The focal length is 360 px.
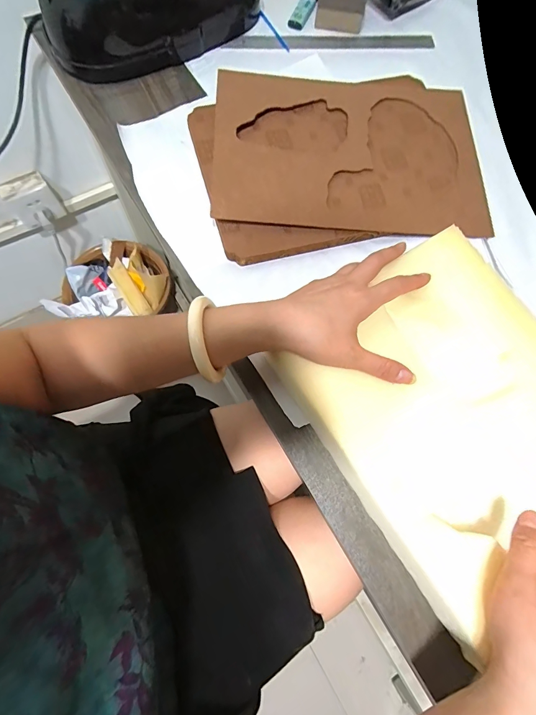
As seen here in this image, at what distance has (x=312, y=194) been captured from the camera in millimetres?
429

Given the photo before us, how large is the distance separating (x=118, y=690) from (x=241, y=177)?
45.2 cm

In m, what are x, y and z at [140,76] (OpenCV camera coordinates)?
(-0.175, -0.385, 0.500)

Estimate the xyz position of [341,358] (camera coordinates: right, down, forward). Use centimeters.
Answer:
(6.5, 0.2, 31.7)

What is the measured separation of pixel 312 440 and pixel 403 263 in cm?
20.6

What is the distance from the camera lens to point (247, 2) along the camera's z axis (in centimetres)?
55.2

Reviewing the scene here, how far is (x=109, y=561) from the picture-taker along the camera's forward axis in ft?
0.782

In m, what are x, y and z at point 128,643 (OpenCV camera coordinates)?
(-0.087, 0.178, 0.216)

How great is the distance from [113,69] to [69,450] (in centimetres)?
49.7

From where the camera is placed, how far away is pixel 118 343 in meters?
0.324

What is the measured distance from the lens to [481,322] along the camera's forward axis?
0.372 m

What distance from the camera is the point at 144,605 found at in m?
0.244

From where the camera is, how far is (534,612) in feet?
0.780

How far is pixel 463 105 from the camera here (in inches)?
20.14

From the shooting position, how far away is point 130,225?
0.923m

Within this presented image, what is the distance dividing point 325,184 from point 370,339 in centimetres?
20.3

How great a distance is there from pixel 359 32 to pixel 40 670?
31.55 inches

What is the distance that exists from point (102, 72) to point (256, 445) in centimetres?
53.1

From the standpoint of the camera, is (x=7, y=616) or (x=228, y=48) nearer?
(x=7, y=616)

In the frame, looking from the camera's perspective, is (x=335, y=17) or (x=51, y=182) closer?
(x=335, y=17)

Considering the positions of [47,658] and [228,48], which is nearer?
[47,658]

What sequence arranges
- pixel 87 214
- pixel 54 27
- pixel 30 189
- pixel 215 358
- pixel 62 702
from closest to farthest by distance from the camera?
pixel 62 702
pixel 215 358
pixel 54 27
pixel 30 189
pixel 87 214

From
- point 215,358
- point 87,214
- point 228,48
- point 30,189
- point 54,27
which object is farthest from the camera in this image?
point 87,214
